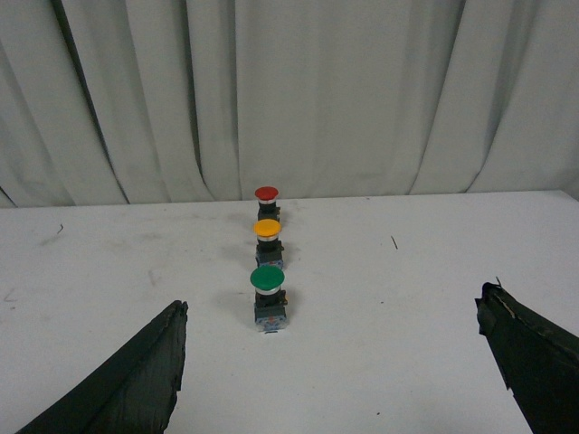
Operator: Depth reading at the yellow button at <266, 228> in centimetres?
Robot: 48.3 cm
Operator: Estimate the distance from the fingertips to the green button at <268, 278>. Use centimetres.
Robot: 29.7 cm
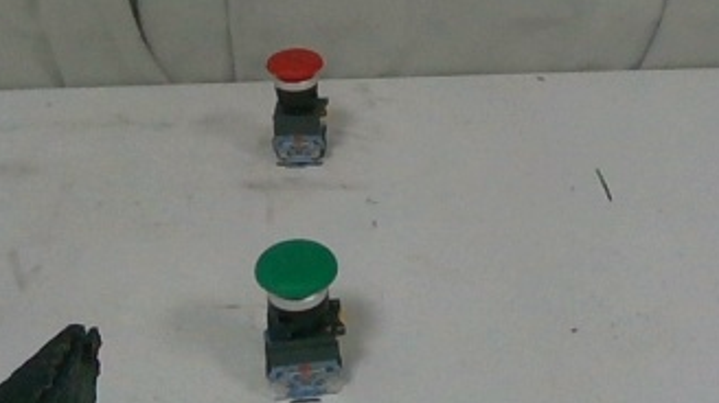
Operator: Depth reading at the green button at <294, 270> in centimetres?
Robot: 39.3 cm
